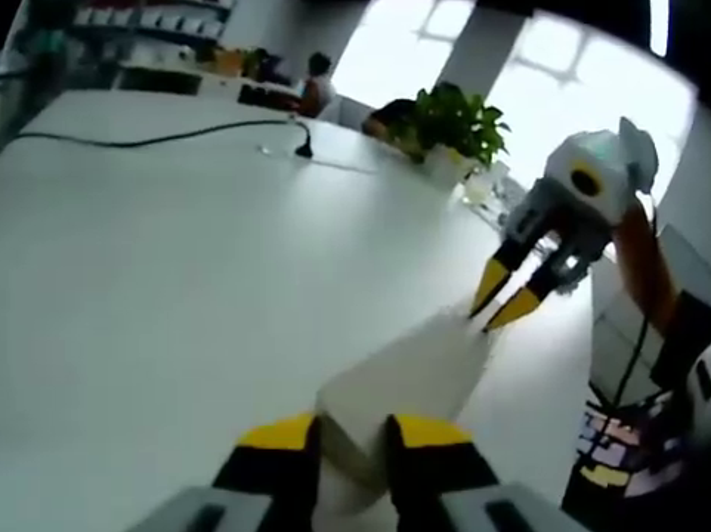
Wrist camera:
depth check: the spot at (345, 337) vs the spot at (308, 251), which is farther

spot at (308, 251)

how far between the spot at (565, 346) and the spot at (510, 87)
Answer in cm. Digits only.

275.9

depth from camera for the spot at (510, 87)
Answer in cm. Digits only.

219.6

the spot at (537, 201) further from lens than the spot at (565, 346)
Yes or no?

no

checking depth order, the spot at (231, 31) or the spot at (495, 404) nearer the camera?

spot at (495, 404)

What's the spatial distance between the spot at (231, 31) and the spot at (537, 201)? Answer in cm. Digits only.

492.7

